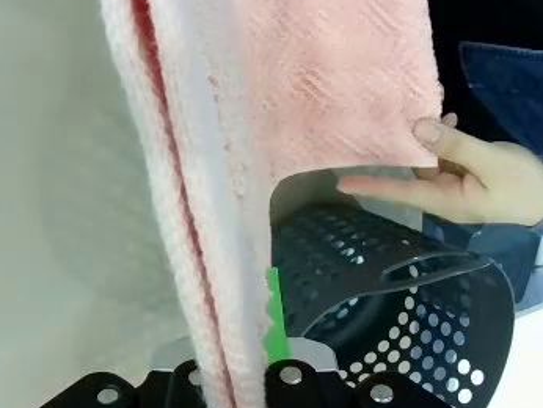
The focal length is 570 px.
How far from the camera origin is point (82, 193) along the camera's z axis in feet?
1.67

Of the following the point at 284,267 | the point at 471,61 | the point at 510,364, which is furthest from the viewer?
the point at 510,364

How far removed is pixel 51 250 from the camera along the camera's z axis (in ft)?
1.69

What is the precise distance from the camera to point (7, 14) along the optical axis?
1.431 feet

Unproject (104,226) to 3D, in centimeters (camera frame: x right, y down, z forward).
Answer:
(-15.9, 2.3, 52.7)

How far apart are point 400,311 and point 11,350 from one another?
1.407 ft

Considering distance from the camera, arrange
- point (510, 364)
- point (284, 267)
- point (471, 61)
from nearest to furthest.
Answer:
1. point (284, 267)
2. point (471, 61)
3. point (510, 364)

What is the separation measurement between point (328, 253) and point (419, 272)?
0.283 ft

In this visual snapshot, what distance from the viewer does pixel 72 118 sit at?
48.5 cm

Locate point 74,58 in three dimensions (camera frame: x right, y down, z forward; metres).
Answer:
(-0.174, -0.128, 0.468)

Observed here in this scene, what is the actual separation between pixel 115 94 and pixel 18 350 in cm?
28.5

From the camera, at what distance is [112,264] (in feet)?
1.77

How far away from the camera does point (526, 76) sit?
47.9 cm

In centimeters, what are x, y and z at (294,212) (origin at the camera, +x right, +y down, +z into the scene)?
(2.4, 0.9, 58.7)

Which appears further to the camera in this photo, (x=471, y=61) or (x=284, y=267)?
(x=471, y=61)

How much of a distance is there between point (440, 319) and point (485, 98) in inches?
9.31

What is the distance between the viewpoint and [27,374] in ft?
1.79

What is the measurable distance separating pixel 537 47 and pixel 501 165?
0.445 ft

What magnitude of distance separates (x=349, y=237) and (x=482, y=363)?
0.20 meters

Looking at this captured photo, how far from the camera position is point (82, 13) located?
458 millimetres

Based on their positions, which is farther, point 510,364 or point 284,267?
point 510,364

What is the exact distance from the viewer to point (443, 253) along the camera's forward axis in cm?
40.6
